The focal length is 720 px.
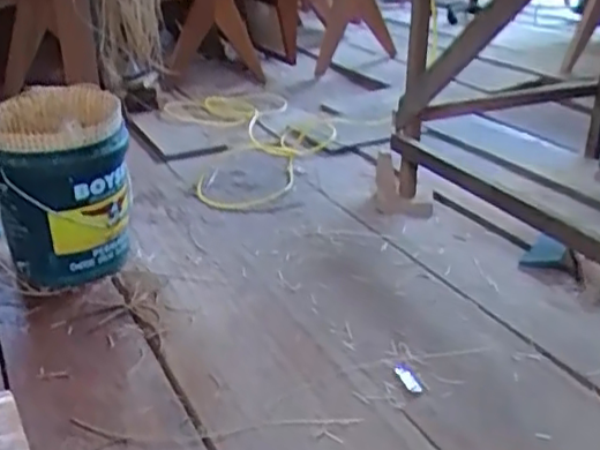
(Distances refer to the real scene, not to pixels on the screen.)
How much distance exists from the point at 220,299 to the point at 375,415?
0.475m

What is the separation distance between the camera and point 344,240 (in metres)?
1.764

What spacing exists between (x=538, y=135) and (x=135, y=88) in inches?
56.02

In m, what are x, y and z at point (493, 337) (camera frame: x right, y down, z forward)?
(0.376, 0.219, 1.405)

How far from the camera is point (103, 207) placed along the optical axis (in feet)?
5.145

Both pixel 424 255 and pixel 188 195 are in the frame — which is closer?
pixel 424 255

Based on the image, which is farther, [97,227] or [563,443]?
[97,227]

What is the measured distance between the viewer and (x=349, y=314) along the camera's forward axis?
146.8 centimetres

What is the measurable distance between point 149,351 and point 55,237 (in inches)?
13.34

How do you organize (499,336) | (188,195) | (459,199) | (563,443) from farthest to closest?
(188,195), (459,199), (499,336), (563,443)

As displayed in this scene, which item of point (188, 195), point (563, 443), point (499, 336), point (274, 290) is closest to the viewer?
point (563, 443)

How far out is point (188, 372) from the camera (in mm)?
1340

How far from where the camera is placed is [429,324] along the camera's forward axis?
57.63 inches

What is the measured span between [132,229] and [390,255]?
645mm

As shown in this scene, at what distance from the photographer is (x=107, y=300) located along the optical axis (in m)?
1.552

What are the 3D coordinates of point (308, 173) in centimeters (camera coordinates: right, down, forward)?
(2.5, -14.6, 205.9)

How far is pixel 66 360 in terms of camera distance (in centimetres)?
138.2

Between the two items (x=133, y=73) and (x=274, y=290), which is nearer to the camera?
(x=274, y=290)

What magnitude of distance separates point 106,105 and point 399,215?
32.08 inches

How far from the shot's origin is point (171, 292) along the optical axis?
157.5cm

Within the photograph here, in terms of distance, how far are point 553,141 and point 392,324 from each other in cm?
125.8

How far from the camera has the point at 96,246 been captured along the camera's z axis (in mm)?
1570

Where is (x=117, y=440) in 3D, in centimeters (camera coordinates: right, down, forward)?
(-29.5, 34.8, 117.3)
